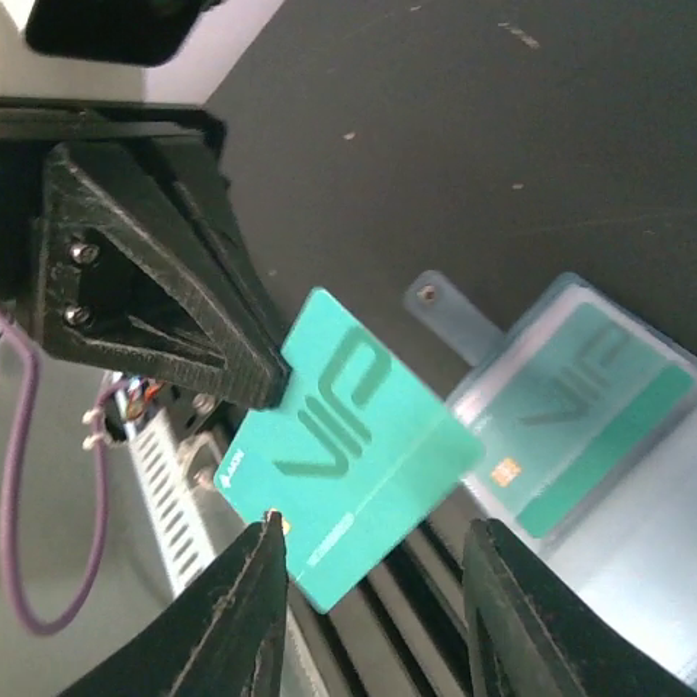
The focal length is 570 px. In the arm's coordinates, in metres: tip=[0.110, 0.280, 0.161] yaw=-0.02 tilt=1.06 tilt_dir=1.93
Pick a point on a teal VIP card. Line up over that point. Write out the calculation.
Teal VIP card: at (359, 450)
Where the gripper would land: (608, 603)
Gap right in the image ≈ -0.023 m
Gap up in the image ≈ 0.029 m
Image right, in the arm's axes = (cos(yaw), sin(yaw)) = (cos(-0.02), sin(-0.02)) = (1.000, -0.020)
Image up, in the arm's axes = (-sin(yaw), cos(yaw)) = (0.020, 1.000)
Move = gap right * image right + gap up * image up = -0.023 * (1.000, -0.020) + 0.029 * (0.020, 1.000) = (-0.022, 0.029) m
Goal = tip + move = (0.110, 0.280) + (-0.022, 0.029) = (0.088, 0.309) m
Length of the move = sqrt((-0.022)^2 + 0.029^2) = 0.036 m
Lined up before moving (within 0.02 m)? 0.036 >= 0.02, so no
